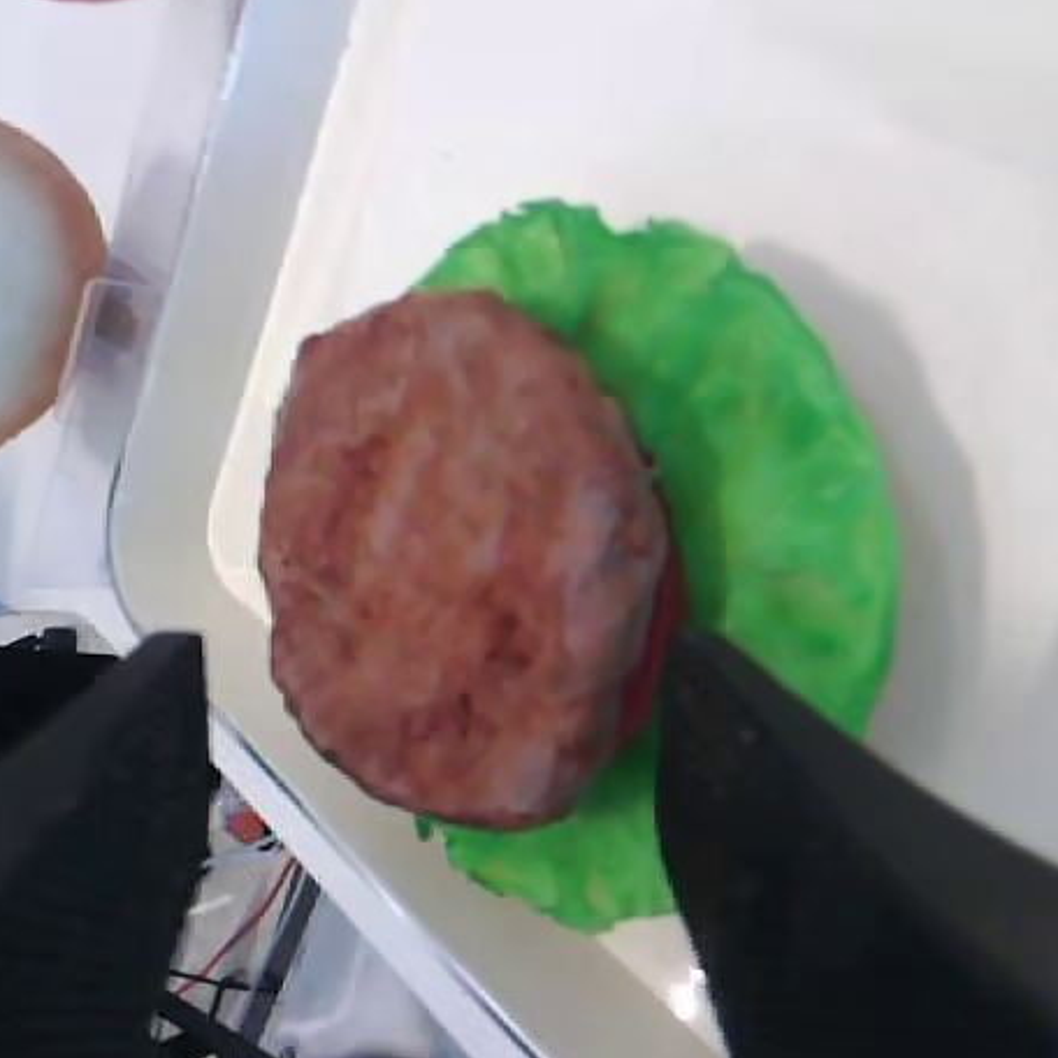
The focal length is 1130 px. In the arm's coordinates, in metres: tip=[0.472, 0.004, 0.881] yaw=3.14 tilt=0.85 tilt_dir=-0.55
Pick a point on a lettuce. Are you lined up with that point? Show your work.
Lettuce: pixel (778, 465)
Going straight down, the gripper lands at: (812, 635)
Error right in the image ≈ 0.006 m (measured in the arm's xy plane; from this camera angle, the point appears left of the landing spot)
Error up in the image ≈ 0.028 m
Image right, in the arm's axes = (cos(yaw), sin(yaw)) = (cos(3.14), sin(3.14)) = (-1.000, 0.002)
Image up, in the arm's axes = (-sin(yaw), cos(yaw)) = (-0.002, -1.000)
Move = error right * image right + error up * image up = 0.006 * (-1.000, 0.002) + 0.028 * (-0.002, -1.000) = (-0.006, -0.028) m
New position = tip + move = (0.472, 0.004) + (-0.006, -0.028) = (0.466, -0.024) m
Distance to move = sqrt((-0.006)^2 + (-0.028)^2) = 0.029 m
Lined up (within 0.02 m)? 0.029 >= 0.02, so no
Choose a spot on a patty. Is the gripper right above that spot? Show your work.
Patty: pixel (465, 555)
Going straight down, the gripper lands at: (812, 635)
Error right in the image ≈ -0.037 m
Error up in the image ≈ 0.013 m
Image right, in the arm's axes = (cos(yaw), sin(yaw)) = (cos(3.14), sin(3.14)) = (-1.000, 0.002)
Image up, in the arm's axes = (-sin(yaw), cos(yaw)) = (-0.002, -1.000)
Move = error right * image right + error up * image up = -0.037 * (-1.000, 0.002) + 0.013 * (-0.002, -1.000) = (0.037, -0.013) m
New position = tip + move = (0.472, 0.004) + (0.037, -0.013) = (0.509, -0.009) m
Distance to move = sqrt(0.037^2 + (-0.013)^2) = 0.039 m
Lined up (within 0.02 m)? 0.039 >= 0.02, so no
